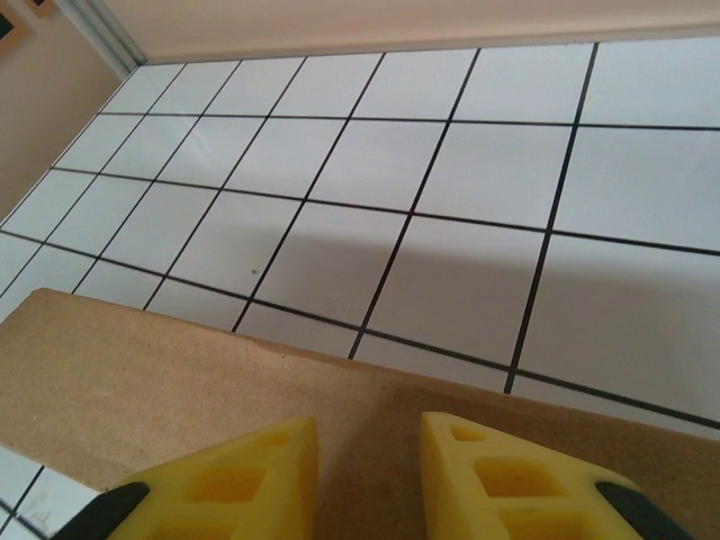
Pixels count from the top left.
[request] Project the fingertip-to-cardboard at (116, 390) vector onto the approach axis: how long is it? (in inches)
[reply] 1.4 inches
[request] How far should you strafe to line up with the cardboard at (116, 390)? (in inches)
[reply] Left 3.0 inches
